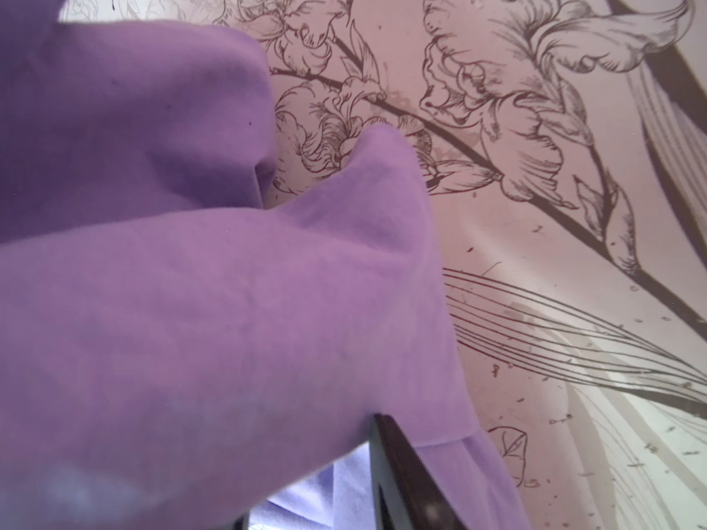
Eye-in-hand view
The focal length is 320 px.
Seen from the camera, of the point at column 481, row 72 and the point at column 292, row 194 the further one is the point at column 292, row 194.
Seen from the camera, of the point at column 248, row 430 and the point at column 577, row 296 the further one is the point at column 577, row 296.
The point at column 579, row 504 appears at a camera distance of 6.8 in.
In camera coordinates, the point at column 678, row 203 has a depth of 6.2 in.
